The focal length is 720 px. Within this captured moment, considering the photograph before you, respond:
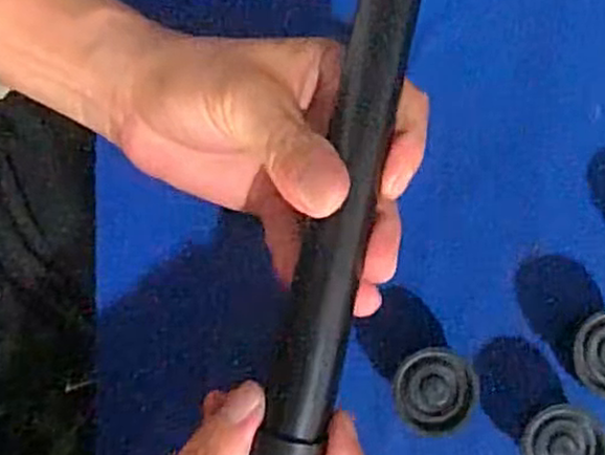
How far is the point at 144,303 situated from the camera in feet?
1.453

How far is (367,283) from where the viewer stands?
277mm

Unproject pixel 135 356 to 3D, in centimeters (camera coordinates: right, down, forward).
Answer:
(-9.3, 7.3, 44.1)

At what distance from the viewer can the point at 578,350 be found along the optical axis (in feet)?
0.946

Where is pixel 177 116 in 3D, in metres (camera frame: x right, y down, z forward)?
(-0.048, -0.044, 0.290)

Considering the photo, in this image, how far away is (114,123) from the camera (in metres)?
0.323

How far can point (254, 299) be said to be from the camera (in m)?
0.448

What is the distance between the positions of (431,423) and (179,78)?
17.2 cm

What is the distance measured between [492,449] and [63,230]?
26.7cm

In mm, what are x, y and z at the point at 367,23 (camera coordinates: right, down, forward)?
(27, -83, 287)

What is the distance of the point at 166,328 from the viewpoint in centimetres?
44.3

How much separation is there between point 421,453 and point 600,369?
3.69 inches

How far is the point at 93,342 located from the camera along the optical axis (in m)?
0.436

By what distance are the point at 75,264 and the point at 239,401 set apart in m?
0.199

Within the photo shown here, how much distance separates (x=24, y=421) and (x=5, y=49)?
0.214 metres

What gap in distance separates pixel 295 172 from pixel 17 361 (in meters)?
0.243

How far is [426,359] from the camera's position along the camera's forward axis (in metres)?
0.301

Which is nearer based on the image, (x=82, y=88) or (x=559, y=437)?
(x=559, y=437)

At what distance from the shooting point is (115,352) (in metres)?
0.439
